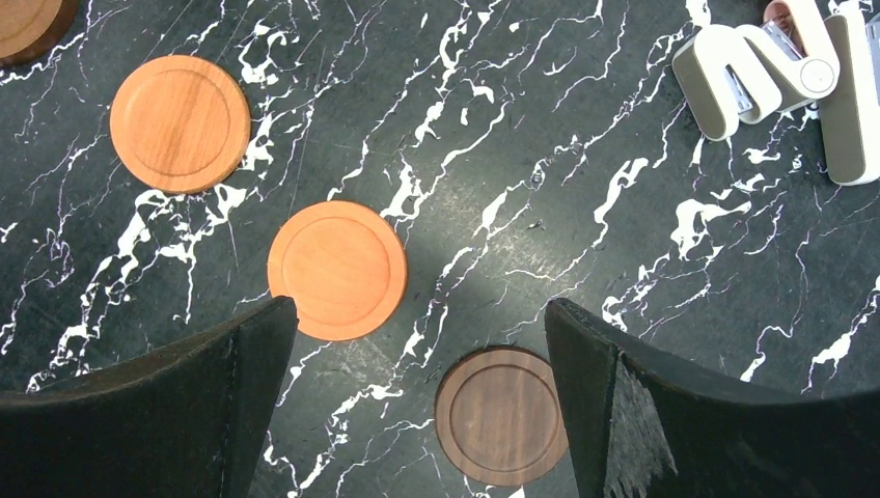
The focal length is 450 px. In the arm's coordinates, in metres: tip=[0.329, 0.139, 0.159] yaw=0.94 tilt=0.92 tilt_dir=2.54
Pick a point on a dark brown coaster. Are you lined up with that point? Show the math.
Dark brown coaster: pixel (501, 415)
Spot straight below the gripper: (432, 290)
Offset right in the image ≈ 0.045 m
Offset up in the image ≈ -0.080 m
Image right, in the arm's axes = (cos(yaw), sin(yaw)) = (cos(0.94), sin(0.94)) = (0.590, 0.808)
Image up, in the arm's axes = (-sin(yaw), cos(yaw)) = (-0.808, 0.590)
Move = offset right × image right + offset up × image up = 0.045 × (0.590, 0.808) + (-0.080) × (-0.808, 0.590) = (0.091, -0.011) m
New position = tip + move = (0.329, 0.139) + (0.091, -0.011) = (0.420, 0.128) m
Distance to move = √(0.091² + (-0.011)²) = 0.092 m
Lined up (within 0.02 m)? 0.092 ≥ 0.02, so no
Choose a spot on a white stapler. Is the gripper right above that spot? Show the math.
White stapler: pixel (758, 78)
Spot straight below the gripper: (432, 290)
Offset right in the image ≈ 0.197 m
Offset up in the image ≈ 0.128 m
Image right, in the arm's axes = (cos(yaw), sin(yaw)) = (cos(0.94), sin(0.94)) = (0.590, 0.808)
Image up, in the arm's axes = (-sin(yaw), cos(yaw)) = (-0.808, 0.590)
Move = offset right × image right + offset up × image up = 0.197 × (0.590, 0.808) + 0.128 × (-0.808, 0.590) = (0.013, 0.235) m
New position = tip + move = (0.329, 0.139) + (0.013, 0.235) = (0.342, 0.374) m
Distance to move = √(0.013² + 0.235²) = 0.235 m
Lined up (within 0.02 m)? 0.235 ≥ 0.02, so no
